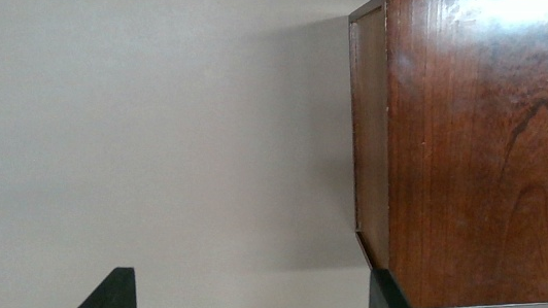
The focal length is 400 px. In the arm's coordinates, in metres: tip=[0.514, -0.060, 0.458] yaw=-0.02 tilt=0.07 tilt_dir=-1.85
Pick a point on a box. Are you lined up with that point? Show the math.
Box: at (490, 146)
Spot straight below the gripper: (276, 133)
Error right in the image: about 0.226 m
Error up in the image: about 0.012 m (as if seen from straight overhead; perspective puts the point's pixel below the landing spot)
Image right, in the arm's axes = (cos(yaw), sin(yaw)) = (cos(-0.02), sin(-0.02)) = (1.000, -0.020)
Image up, in the arm's axes = (-sin(yaw), cos(yaw)) = (0.020, 1.000)
Move = error right * image right + error up * image up = 0.226 * (1.000, -0.020) + 0.012 * (0.020, 1.000) = (0.226, 0.007) m
Target = tip + move = (0.514, -0.060) + (0.226, 0.007) = (0.740, -0.053) m
Distance to move = sqrt(0.226^2 + 0.007^2) = 0.226 m
Lined up (within 0.02 m)? 0.226 >= 0.02, so no
